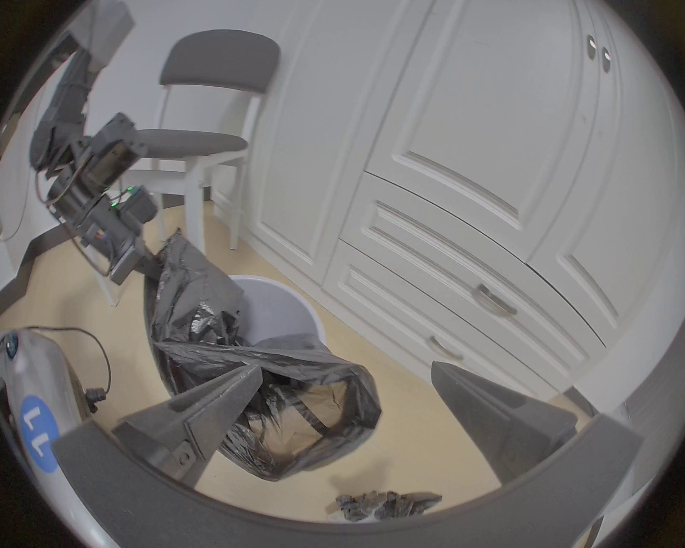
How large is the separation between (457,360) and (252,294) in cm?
52.5

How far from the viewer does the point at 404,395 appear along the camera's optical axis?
1.543 feet

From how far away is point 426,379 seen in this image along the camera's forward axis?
1.676 feet

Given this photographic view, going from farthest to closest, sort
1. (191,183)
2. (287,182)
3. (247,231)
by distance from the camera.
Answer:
(247,231) > (287,182) > (191,183)

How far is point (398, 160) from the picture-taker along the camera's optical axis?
1.125 ft

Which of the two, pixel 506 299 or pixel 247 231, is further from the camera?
pixel 247 231

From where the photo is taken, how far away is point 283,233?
23.31 inches

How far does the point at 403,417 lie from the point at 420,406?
0.075 metres

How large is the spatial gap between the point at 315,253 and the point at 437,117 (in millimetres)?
457

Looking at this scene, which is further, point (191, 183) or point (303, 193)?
point (303, 193)

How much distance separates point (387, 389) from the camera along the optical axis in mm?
472

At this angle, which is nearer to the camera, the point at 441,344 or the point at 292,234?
the point at 441,344

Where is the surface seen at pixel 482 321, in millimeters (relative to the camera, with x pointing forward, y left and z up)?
(361, -324, -109)

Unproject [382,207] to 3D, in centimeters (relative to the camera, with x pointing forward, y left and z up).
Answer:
(39.9, -9.1, 15.1)

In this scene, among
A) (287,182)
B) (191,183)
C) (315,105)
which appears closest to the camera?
(191,183)

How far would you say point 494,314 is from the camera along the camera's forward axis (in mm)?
341

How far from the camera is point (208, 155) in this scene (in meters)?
0.236

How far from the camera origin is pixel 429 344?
45.8cm

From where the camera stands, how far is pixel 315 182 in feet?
1.517

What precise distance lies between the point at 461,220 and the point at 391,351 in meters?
0.417

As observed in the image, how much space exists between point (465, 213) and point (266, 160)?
58.7cm

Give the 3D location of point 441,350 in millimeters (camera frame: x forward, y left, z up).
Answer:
(443, -267, -206)

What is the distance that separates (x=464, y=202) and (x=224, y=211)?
94.1 centimetres
